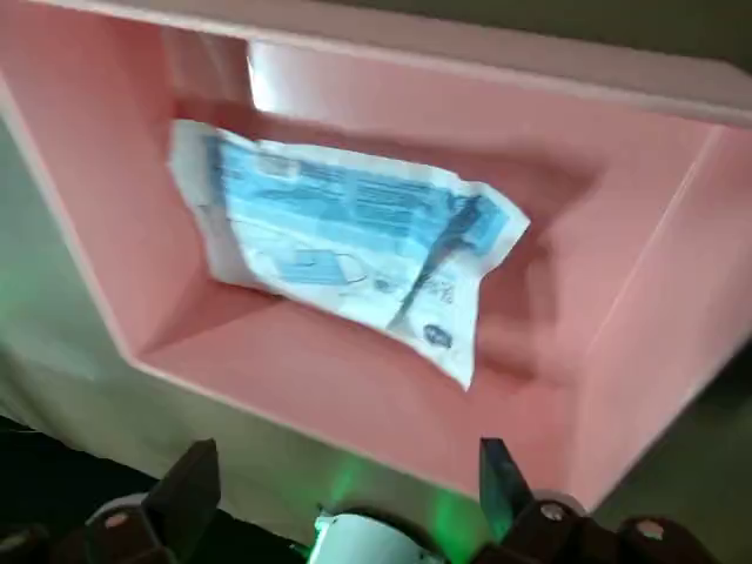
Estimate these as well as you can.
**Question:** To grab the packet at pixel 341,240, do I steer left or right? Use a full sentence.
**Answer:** To line up with the packet at pixel 341,240, the gripper must shift left.

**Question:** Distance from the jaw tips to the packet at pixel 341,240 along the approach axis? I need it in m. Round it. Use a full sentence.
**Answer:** Only counting the approach direction, the packet at pixel 341,240 is forward of the fingertip plane by 0.14 meters.

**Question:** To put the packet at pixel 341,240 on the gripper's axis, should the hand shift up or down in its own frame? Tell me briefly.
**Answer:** Move up.

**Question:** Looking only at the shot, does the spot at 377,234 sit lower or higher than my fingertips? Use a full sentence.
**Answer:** The spot at 377,234 is higher in the shot.

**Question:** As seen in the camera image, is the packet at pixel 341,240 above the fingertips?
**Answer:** Yes.

